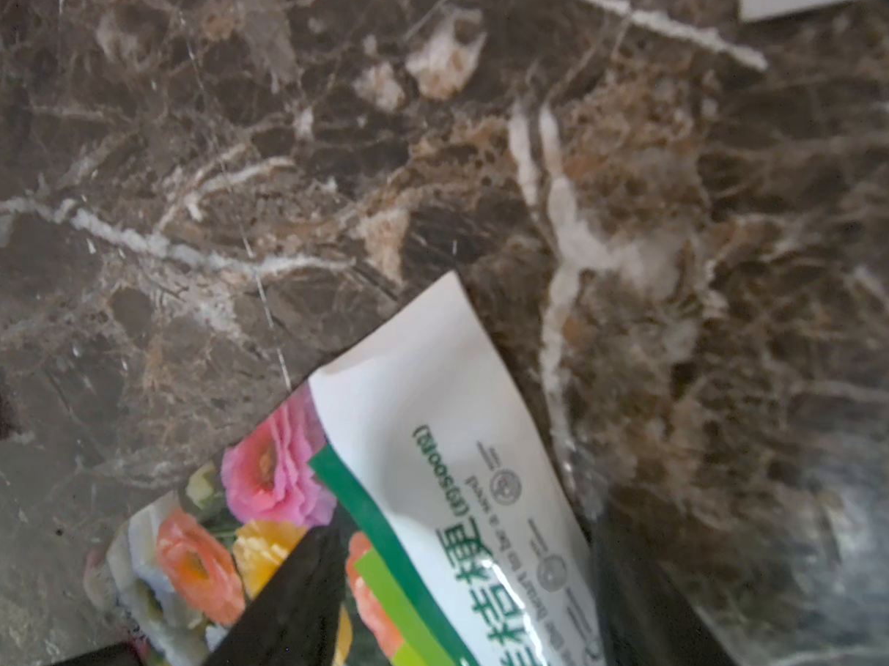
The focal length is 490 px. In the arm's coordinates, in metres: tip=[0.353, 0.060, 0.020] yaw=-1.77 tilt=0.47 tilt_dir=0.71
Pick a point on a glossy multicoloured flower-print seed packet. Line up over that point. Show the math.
Glossy multicoloured flower-print seed packet: pixel (401, 434)
Where the gripper would land: (476, 532)
Error right in the picture ~ -0.016 m
Error up in the picture ~ 0.017 m
Picture right, in the arm's axes = (cos(yaw), sin(yaw)) = (cos(-1.77), sin(-1.77)) = (-0.198, -0.980)
Picture up, in the arm's axes = (-sin(yaw), cos(yaw)) = (0.980, -0.198)
Move = error right * picture right + error up * picture up = -0.016 * (-0.198, -0.980) + 0.017 * (0.980, -0.198) = (0.020, 0.012) m
Target = tip + move = (0.353, 0.060) + (0.020, 0.012) = (0.373, 0.072) m
Distance to move = sqrt(0.020**2 + 0.012**2) = 0.023 m
Lined up before the move (within 0.02 m)? 0.023 >= 0.02, so no
